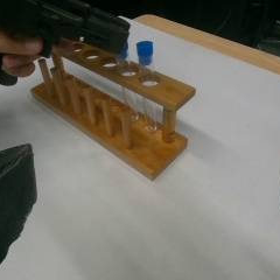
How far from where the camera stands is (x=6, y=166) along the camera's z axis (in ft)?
0.228

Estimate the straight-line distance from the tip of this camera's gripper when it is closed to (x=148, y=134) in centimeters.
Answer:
19.6

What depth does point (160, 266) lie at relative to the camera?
0.217 m

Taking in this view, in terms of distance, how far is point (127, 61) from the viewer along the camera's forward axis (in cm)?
27.0

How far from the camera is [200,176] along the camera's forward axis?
28.3 centimetres

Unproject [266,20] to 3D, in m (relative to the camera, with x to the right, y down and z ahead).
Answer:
(0.737, -0.698, 1.489)

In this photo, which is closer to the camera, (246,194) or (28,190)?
(28,190)

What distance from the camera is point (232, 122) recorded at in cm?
34.3

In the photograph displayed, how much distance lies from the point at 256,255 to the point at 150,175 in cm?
12.1

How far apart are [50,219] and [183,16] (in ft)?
4.924

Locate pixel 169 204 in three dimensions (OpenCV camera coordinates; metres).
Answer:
(0.030, 0.066, 0.259)

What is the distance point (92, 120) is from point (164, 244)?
0.166 m

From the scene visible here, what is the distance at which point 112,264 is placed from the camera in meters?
0.219

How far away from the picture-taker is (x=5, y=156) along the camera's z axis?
0.248ft

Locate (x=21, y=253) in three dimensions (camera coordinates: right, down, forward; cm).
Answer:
(-10.7, 10.3, 22.5)

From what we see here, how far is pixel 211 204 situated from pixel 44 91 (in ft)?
0.923

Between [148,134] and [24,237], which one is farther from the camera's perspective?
[148,134]

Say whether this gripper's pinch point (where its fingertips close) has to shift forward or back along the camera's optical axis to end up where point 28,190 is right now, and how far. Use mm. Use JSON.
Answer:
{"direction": "back", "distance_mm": 33}

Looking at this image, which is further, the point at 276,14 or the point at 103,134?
the point at 276,14

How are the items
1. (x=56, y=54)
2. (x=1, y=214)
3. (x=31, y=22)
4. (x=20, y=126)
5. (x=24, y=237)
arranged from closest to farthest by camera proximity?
(x=1, y=214) < (x=31, y=22) < (x=24, y=237) < (x=56, y=54) < (x=20, y=126)

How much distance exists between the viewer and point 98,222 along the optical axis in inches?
9.68

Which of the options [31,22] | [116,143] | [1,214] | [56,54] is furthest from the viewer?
[56,54]

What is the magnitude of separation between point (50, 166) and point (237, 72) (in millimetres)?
329

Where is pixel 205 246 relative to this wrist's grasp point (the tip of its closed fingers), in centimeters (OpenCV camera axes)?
(5.3, 8.9, 11.6)

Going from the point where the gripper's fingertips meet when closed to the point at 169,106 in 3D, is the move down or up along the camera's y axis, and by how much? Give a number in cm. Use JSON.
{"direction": "up", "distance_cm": 3.8}

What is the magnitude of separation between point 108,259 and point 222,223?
112 millimetres

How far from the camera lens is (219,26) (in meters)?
1.490
